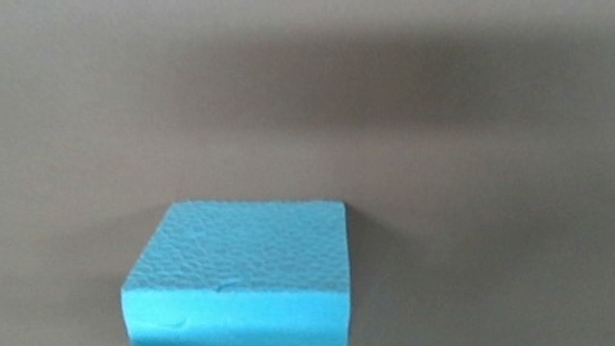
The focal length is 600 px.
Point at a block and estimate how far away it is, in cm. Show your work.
Position in the image: (237, 289)
Edge pixels: (131, 342), (346, 342)
Size in the image = 346 - 131 = 215 px
Actual size ≈ 5.9 cm
Distance = focal length · actual size / size in the image = 600 · 5.9 / 215 = 16.5 cm
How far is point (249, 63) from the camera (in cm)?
19.6
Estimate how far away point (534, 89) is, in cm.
19.3
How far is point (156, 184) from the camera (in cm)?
21.3
